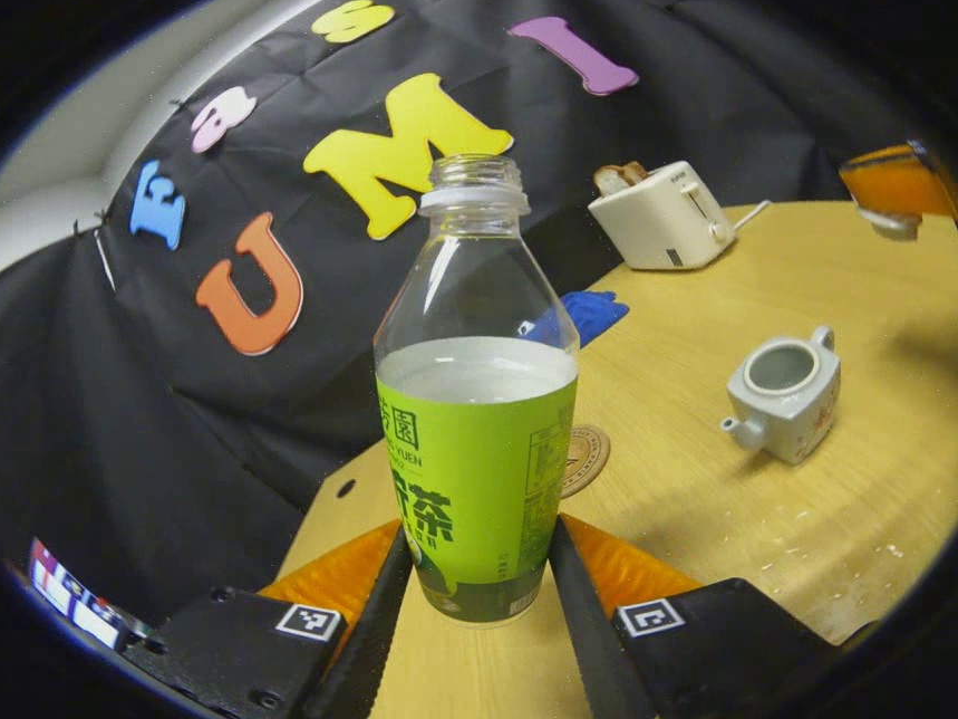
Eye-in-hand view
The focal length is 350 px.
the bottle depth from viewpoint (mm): 85
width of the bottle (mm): 53
